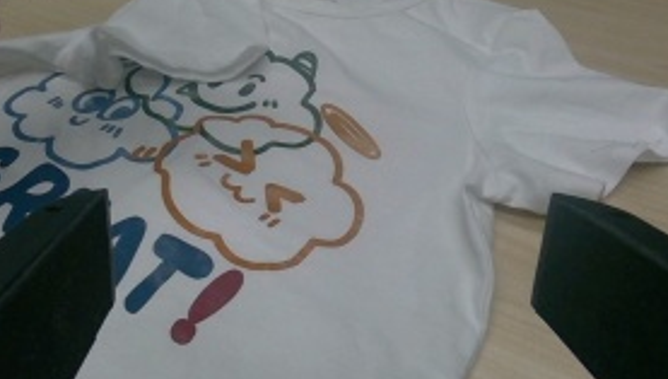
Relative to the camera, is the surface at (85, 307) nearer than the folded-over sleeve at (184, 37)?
Yes.
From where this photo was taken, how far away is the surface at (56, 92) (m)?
0.288 m.
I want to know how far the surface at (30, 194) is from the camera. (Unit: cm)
23.1 cm.
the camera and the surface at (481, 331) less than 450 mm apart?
Yes.
